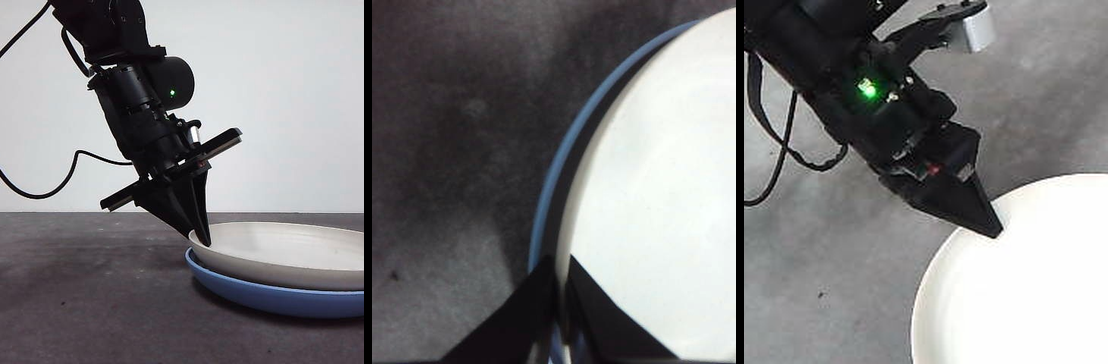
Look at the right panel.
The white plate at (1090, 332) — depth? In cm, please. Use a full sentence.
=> The range from the camera to the white plate at (1090, 332) is 41.8 centimetres.
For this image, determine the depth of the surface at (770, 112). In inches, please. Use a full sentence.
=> From the lens, the surface at (770, 112) is about 26.4 inches away.
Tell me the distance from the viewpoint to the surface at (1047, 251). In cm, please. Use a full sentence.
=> The surface at (1047, 251) appears at a camera distance of 46.1 centimetres.
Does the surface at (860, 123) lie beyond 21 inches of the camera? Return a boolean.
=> false
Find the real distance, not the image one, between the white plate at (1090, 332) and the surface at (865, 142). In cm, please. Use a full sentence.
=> A straight line from the white plate at (1090, 332) to the surface at (865, 142) would be 18.2 centimetres long.
